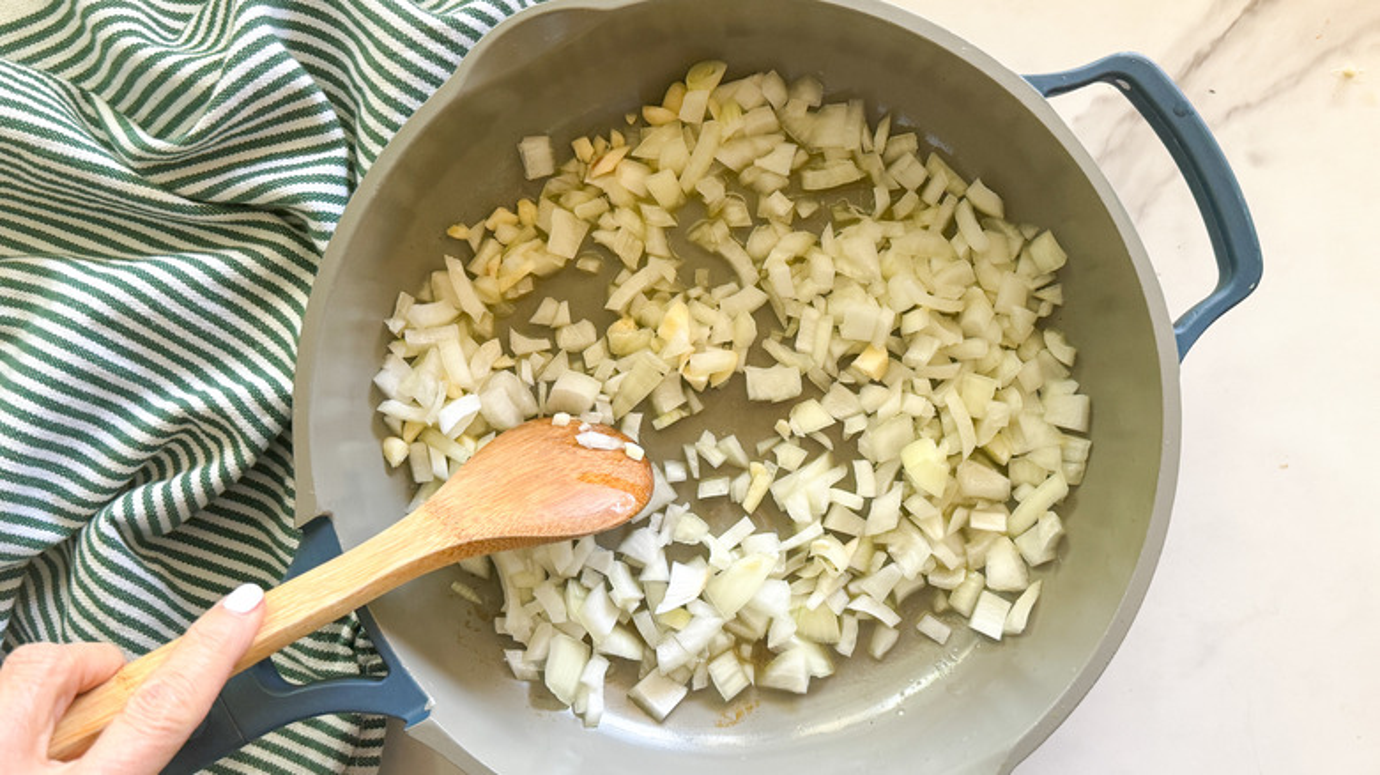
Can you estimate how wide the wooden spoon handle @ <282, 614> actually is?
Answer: approx. 1.7 centimeters
